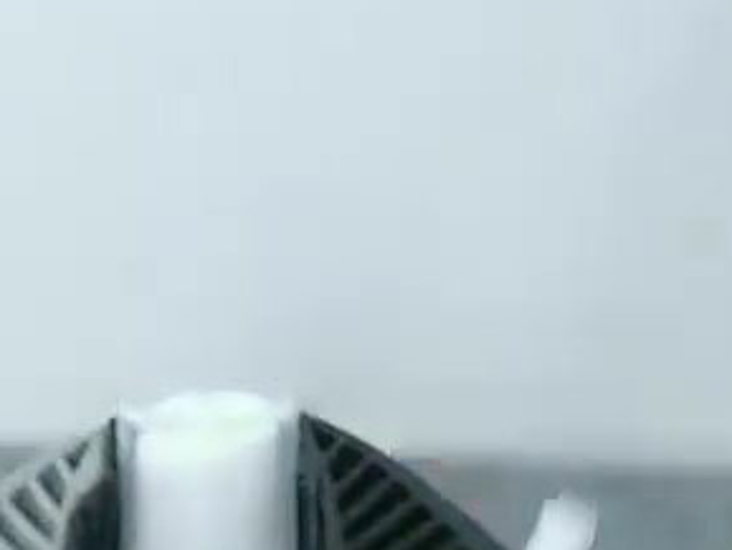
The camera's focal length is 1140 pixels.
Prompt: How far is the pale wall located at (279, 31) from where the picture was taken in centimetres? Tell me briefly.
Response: Approximately 46 cm.

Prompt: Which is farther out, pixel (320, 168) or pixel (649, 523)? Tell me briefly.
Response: Looks like pixel (649, 523).

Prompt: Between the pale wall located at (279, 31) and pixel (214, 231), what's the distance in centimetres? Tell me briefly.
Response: Straight line: 10 cm.

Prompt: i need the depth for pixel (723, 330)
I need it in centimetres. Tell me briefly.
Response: 56 cm from the camera.

